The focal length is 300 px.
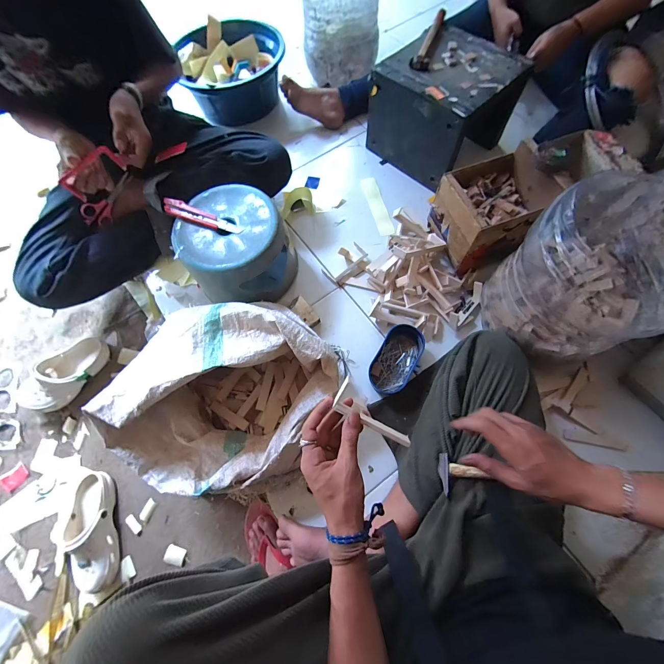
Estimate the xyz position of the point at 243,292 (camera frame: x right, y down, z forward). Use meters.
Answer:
(-0.200, -0.088, 0.673)

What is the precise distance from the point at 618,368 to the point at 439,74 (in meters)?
0.759

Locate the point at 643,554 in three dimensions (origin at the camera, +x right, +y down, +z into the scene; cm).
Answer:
(51.9, 37.0, 49.8)

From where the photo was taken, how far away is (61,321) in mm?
859

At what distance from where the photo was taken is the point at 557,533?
440 millimetres

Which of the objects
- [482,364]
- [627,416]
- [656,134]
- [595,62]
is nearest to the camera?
[482,364]

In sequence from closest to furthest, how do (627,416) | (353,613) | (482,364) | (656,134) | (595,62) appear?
(353,613) < (482,364) < (627,416) < (595,62) < (656,134)

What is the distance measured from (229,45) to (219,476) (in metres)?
1.224

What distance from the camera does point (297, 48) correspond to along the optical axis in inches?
42.33

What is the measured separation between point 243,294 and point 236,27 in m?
0.904

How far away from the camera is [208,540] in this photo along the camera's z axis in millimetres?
681

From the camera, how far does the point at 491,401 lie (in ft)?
1.656

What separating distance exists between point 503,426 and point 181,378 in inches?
18.50

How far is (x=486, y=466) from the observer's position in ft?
1.271

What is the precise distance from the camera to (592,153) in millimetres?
632

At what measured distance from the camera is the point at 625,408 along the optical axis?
0.640 m

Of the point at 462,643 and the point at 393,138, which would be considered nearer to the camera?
the point at 462,643

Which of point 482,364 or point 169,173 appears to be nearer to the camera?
point 482,364

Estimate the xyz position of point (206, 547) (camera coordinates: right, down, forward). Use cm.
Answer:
(-28.3, 48.7, 67.7)

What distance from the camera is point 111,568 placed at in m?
0.672

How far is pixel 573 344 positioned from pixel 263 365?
0.580 m

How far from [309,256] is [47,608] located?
1000 millimetres

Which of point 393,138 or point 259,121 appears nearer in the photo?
point 393,138
